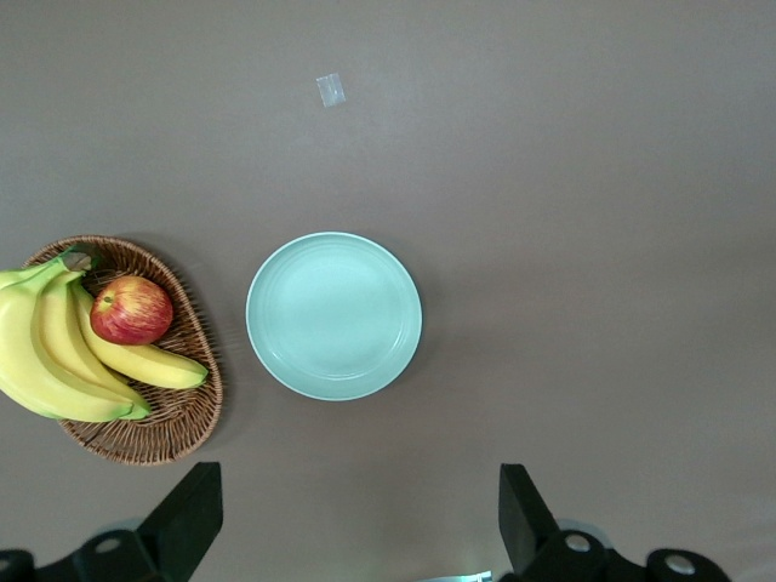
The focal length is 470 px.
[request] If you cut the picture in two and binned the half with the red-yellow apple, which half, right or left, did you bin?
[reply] left
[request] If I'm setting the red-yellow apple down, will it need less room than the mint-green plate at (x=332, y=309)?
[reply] yes
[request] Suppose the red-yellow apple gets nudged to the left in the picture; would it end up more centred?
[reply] no
